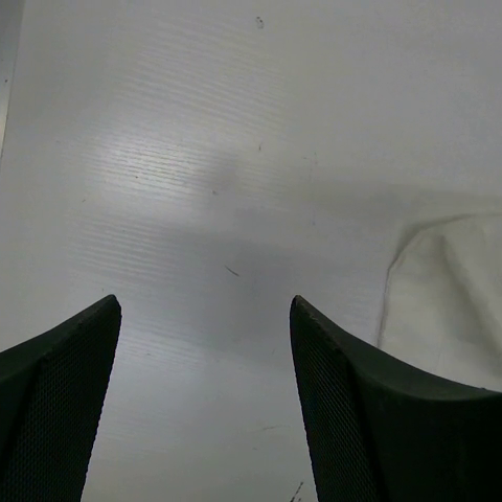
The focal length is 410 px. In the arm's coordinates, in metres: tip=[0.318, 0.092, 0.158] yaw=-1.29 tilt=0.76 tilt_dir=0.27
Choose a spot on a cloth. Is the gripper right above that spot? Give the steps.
Cloth: at (468, 307)
Spot straight below the gripper: (208, 253)
Gap right in the picture ≈ 0.192 m
Gap up in the picture ≈ -0.039 m
Picture right, in the arm's axes = (cos(yaw), sin(yaw)) = (cos(-1.29), sin(-1.29)) = (0.277, -0.961)
Picture up, in the arm's axes = (-sin(yaw), cos(yaw)) = (0.961, 0.277)
Move = gap right × picture right + gap up × picture up = 0.192 × (0.277, -0.961) + (-0.039) × (0.961, 0.277) = (0.016, -0.195) m
Goal = tip + move = (0.318, 0.092) + (0.016, -0.195) = (0.334, -0.103) m
Distance to move = √(0.016² + (-0.195)²) = 0.196 m
Lined up (within 0.02 m)? 0.196 ≥ 0.02, so no
